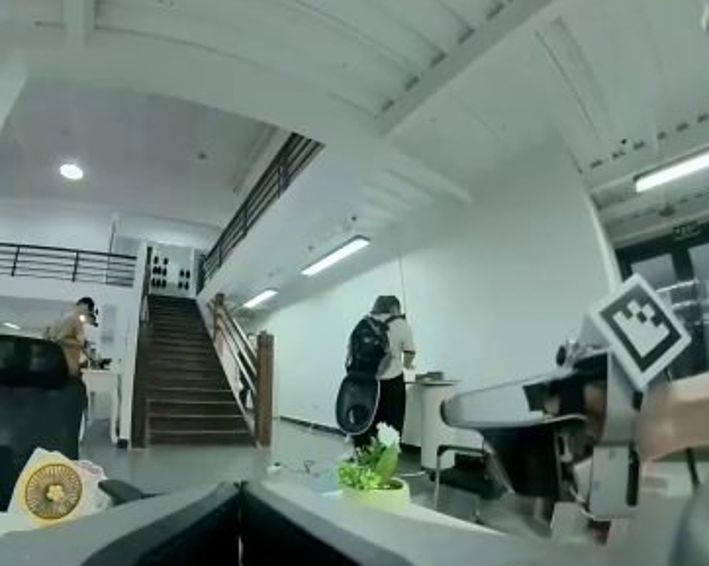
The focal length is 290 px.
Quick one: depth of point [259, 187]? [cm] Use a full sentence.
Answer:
In camera coordinates, point [259, 187] has a depth of 435.1 centimeters.
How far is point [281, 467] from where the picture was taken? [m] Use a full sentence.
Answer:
Seen from the camera, point [281, 467] lies at a depth of 2.105 meters.
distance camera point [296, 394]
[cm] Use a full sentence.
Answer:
The z-distance from the camera to point [296, 394] is 468.0 centimeters.
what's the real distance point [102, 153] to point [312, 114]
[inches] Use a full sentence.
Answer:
Point [102, 153] and point [312, 114] sit about 212.1 inches from each other.
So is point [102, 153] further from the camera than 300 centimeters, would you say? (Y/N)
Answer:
Y
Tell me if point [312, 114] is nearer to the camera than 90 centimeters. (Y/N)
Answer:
N
